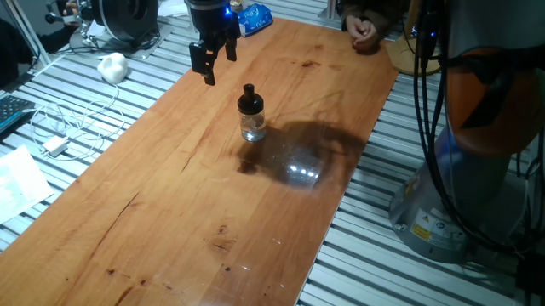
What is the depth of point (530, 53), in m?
0.448
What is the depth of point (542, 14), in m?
0.436
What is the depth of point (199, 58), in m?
0.736
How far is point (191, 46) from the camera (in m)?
0.728
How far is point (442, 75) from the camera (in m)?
0.522
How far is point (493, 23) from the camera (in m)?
0.451
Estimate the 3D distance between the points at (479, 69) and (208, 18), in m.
0.458
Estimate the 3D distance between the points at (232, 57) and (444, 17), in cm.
46.9
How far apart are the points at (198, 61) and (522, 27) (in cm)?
51.8
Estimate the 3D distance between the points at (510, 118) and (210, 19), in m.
0.505
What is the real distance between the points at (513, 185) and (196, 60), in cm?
60.2
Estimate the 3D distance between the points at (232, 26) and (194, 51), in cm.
12.9
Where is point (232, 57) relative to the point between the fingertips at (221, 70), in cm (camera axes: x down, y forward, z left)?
-3.3, 1.7, -2.2
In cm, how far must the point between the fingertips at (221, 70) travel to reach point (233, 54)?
4.6
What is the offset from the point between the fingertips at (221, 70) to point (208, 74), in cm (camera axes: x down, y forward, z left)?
1.9, -5.7, 2.0
